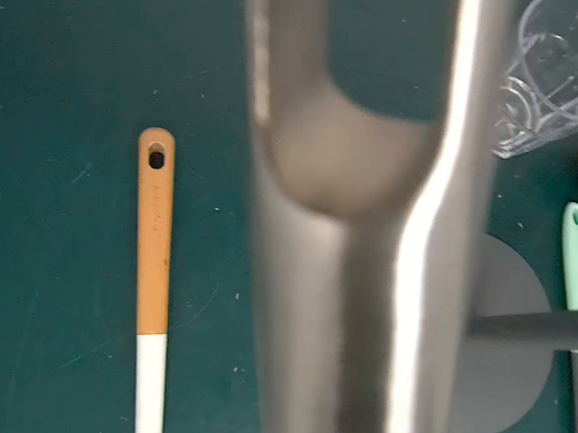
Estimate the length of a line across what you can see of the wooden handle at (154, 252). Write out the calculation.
Physical size ~ 12.4 cm
Edge pixels: (153, 334), (157, 128)
Size in the image = sqrt((157 - 153)**2 + (334 - 128)**2) = 206 px
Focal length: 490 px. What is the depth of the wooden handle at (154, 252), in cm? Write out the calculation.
Distance from the camera = focal length * physical size / size in the image = 490 * 12.4 / 206 = 29.5 cm
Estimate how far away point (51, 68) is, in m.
0.317
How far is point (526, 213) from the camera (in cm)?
37.6
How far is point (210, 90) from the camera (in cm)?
33.7
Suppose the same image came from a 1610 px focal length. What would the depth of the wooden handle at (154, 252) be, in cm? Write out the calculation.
Distance from the camera = focal length * physical size / size in the image = 1610 * 12.4 / 206 = 96.9 cm
